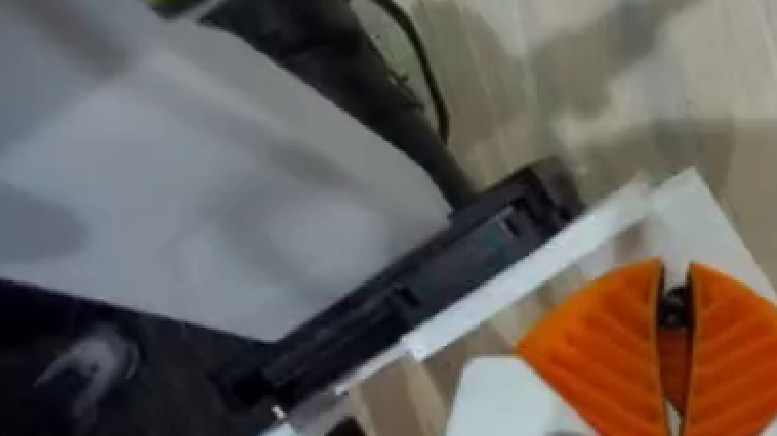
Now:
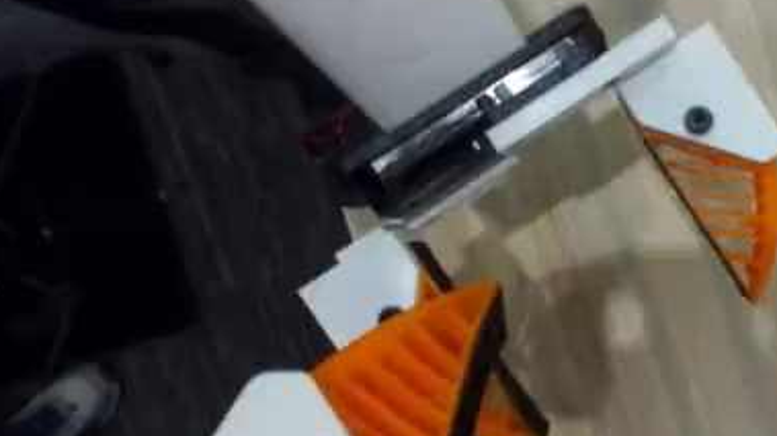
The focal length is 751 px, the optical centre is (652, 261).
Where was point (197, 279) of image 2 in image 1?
hidden
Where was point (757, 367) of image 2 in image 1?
out of view
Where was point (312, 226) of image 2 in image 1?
hidden
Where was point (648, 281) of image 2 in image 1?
hidden
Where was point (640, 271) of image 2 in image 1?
hidden
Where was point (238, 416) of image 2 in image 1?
on the gripper
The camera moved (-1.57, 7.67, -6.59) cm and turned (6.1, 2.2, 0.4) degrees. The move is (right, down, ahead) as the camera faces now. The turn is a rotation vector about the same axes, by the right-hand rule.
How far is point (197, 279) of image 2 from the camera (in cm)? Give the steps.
In image 1: hidden, so can't triangulate
Depth by eye: about 133.6 cm
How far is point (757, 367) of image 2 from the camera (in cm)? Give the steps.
In image 1: out of view, so can't triangulate
Depth by eye: about 44.9 cm
